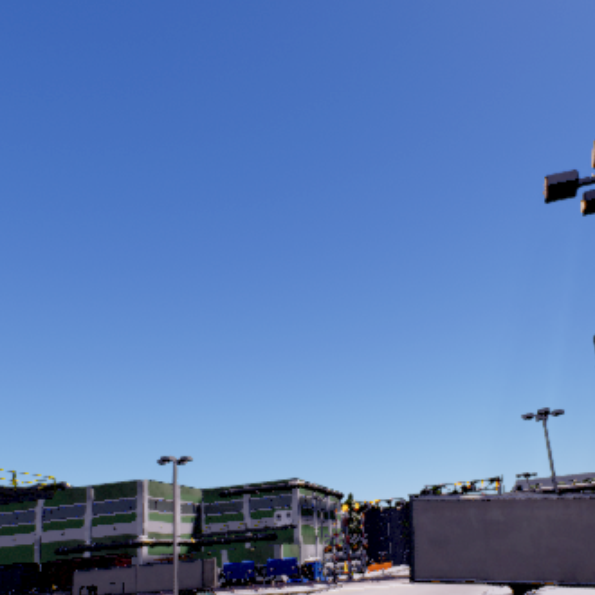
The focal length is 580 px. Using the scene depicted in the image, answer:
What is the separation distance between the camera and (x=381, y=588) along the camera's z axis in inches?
1746

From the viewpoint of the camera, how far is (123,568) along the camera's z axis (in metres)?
56.9

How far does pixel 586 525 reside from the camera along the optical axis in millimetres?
16067

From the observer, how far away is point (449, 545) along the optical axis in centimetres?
1721

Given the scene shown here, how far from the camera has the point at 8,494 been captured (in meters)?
32.8

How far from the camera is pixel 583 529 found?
632 inches

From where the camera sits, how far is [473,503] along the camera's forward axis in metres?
17.5

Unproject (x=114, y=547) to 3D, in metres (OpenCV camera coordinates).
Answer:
(-23.56, 32.99, 73.36)

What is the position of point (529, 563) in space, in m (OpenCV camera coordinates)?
(7.25, 8.32, 16.19)

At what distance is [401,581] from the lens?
52517mm

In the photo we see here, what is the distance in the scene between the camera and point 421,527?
17.8 meters

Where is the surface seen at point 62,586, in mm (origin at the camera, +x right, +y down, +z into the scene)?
(-28961, 36361, 69758)
